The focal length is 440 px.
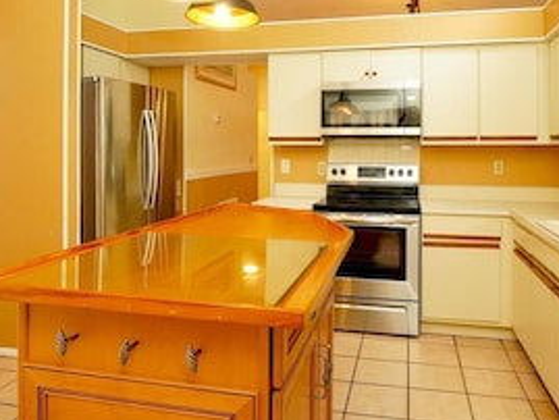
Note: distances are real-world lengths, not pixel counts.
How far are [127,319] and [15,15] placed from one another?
2.62 m

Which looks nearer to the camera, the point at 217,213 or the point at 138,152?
the point at 217,213

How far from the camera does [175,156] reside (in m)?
4.11

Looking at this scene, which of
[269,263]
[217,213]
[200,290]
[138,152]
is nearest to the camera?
[200,290]

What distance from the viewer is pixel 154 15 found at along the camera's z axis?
417 centimetres

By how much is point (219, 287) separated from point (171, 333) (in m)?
0.15

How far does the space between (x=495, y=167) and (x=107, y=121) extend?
123 inches

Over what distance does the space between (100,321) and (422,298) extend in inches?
102

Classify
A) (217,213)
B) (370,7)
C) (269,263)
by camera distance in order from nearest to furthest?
(269,263) < (217,213) < (370,7)

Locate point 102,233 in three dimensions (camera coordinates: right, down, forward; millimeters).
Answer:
(-1252, 121, 3413)

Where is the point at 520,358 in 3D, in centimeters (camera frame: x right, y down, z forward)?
(161, 94, 296)

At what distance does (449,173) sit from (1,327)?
348 cm

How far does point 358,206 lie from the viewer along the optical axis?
3.45 metres

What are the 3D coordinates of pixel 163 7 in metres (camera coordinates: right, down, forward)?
(-1.11, -2.03, 4.18)

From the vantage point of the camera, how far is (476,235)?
10.3ft

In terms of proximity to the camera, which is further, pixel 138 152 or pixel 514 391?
pixel 138 152

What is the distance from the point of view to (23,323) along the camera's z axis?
1.29m

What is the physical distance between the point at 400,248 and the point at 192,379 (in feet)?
7.57

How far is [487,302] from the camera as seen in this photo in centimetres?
317

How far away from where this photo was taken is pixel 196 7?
2086mm

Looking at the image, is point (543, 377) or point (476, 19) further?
point (476, 19)

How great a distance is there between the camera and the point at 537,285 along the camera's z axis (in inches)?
97.2

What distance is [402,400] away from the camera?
2.55 meters
